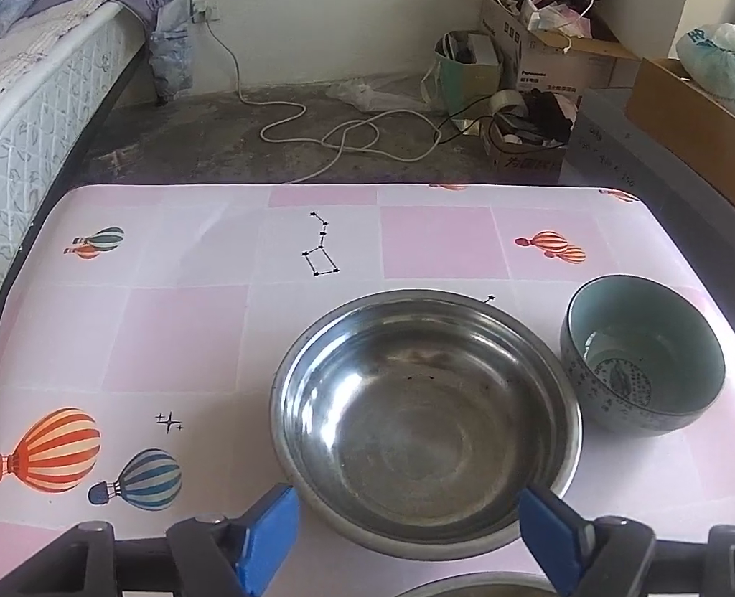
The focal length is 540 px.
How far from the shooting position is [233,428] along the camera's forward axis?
32.3cm

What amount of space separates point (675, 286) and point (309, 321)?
0.318 metres

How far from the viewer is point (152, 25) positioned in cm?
115.4

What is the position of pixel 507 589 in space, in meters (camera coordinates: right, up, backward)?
(0.065, -0.136, -0.218)

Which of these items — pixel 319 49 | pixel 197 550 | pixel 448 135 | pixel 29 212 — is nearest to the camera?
pixel 197 550

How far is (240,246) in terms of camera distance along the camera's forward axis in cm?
44.1

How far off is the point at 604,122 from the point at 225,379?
2.676 feet

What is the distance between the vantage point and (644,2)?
1.093 m

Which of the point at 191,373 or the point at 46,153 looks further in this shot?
the point at 46,153

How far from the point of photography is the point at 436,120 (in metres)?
1.518

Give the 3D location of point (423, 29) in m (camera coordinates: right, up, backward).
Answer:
(0.162, 0.880, -1.579)

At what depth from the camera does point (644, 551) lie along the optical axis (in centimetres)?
7.5

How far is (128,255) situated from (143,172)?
42.04 inches

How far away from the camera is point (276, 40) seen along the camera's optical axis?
157.1 cm

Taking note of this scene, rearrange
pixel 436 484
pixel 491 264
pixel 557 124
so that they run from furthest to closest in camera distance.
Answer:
pixel 557 124 > pixel 491 264 > pixel 436 484

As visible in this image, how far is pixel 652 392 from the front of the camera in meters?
0.336

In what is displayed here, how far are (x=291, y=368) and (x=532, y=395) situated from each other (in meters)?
0.143

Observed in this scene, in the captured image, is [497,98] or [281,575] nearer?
[281,575]

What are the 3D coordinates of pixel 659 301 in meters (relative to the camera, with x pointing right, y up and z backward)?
(0.206, 0.003, -0.341)

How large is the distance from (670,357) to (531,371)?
11.9cm

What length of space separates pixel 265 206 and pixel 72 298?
19.1cm

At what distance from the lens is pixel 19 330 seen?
14.54 inches

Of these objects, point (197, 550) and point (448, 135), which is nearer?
point (197, 550)
